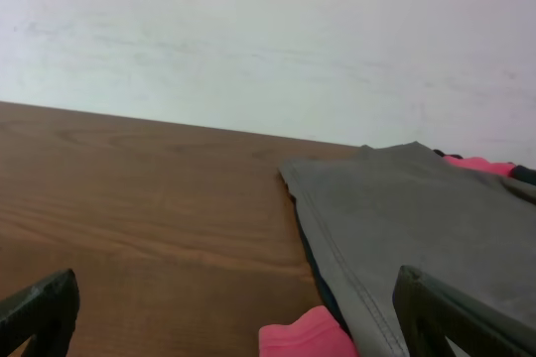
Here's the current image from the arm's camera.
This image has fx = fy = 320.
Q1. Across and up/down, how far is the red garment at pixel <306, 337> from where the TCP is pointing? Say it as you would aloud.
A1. Right: five centimetres; down: fourteen centimetres.

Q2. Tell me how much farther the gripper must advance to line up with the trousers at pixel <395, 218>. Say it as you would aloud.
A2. Twenty-four centimetres.

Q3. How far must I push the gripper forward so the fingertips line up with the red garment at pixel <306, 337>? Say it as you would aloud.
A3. Ten centimetres.

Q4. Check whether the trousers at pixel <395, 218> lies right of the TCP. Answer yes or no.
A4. Yes.

